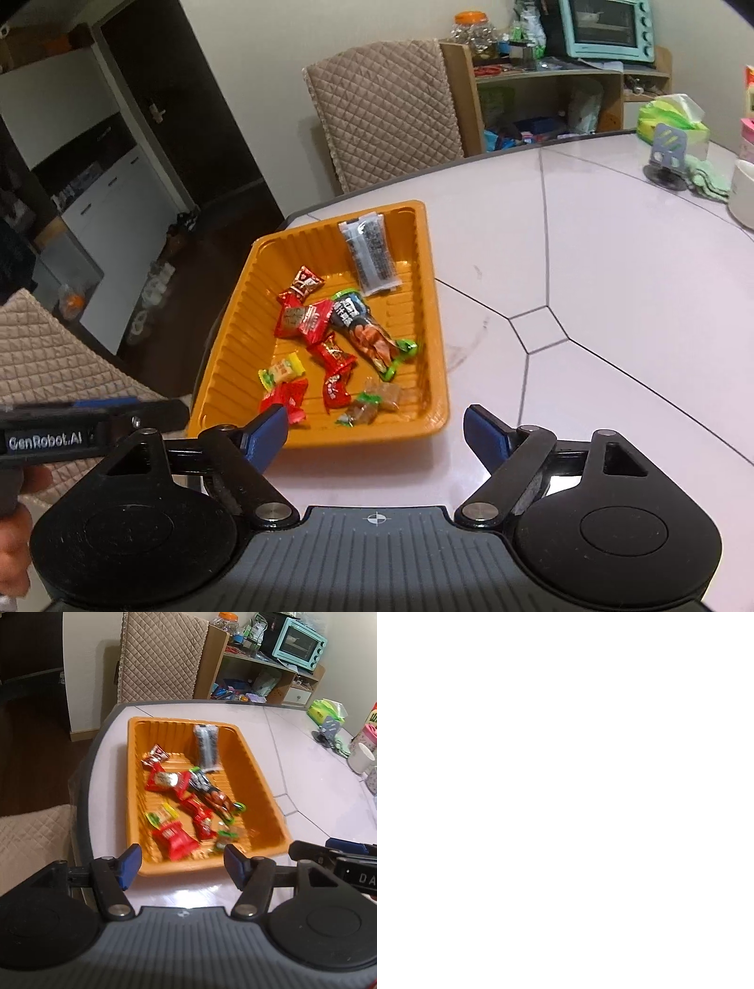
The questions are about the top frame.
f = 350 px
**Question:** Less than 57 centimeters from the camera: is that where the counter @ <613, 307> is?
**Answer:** yep

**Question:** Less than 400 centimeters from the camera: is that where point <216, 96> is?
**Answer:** yep

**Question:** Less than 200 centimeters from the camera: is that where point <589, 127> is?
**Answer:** yep

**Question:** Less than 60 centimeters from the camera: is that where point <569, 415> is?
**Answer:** yep

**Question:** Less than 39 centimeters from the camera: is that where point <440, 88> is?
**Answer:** nope

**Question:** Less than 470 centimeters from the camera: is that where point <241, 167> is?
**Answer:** yep

